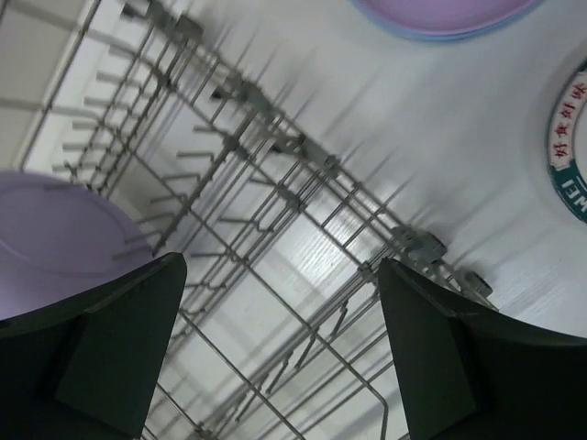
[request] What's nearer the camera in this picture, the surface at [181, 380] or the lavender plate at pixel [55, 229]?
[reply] The lavender plate at pixel [55, 229]
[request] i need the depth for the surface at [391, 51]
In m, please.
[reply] 0.331 meters
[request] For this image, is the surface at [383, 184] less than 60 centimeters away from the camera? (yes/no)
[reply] Yes
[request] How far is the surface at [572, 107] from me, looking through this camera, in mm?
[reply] 285 millimeters
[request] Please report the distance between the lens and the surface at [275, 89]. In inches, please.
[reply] 14.8 inches
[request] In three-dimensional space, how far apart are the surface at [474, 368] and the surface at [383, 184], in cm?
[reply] 29.7 centimeters
